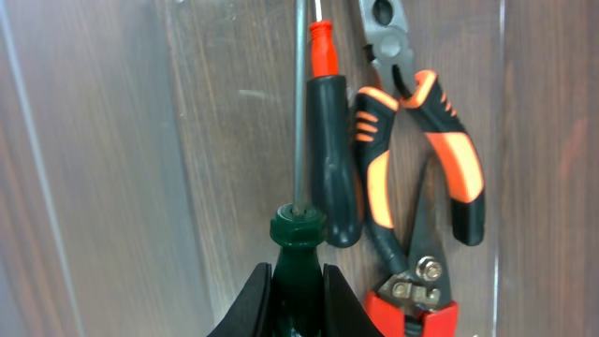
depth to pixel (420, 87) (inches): 5.1
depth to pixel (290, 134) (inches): 5.8
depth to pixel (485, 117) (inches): 6.3
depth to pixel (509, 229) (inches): 6.8
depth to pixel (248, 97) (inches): 5.6
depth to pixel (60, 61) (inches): 5.1
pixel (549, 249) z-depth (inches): 7.1
